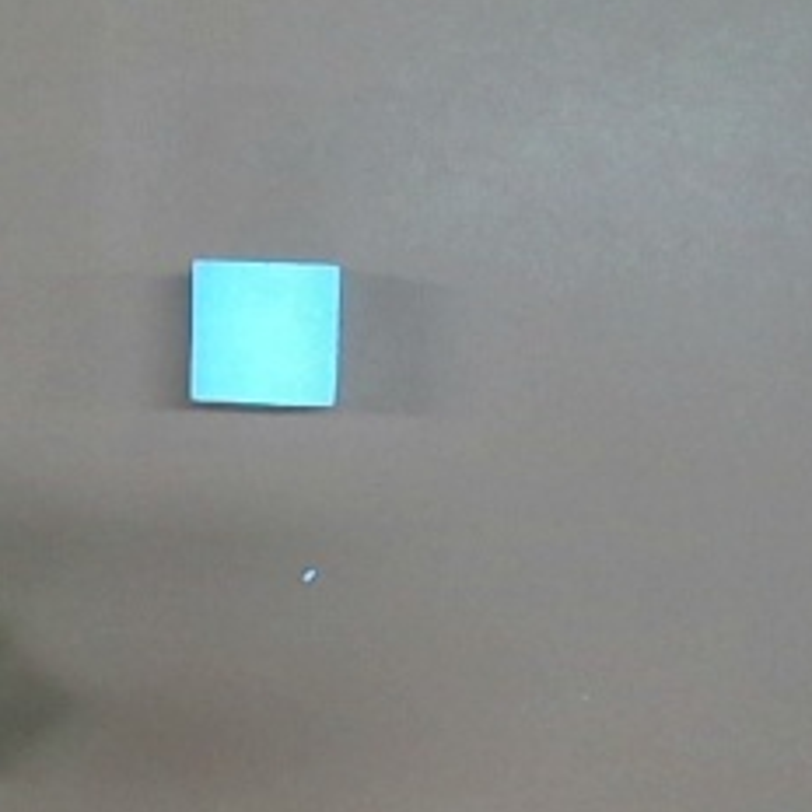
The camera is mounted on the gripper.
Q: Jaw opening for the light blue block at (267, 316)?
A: 6.0 centimeters.
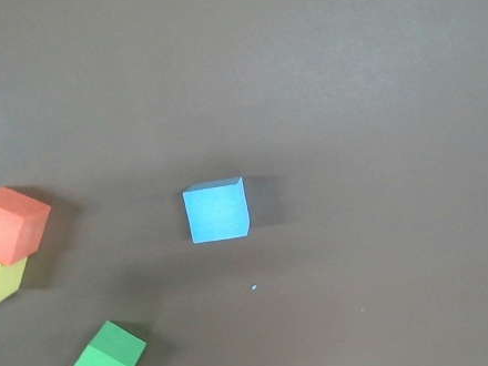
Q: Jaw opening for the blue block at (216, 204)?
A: 6.5 centimeters.
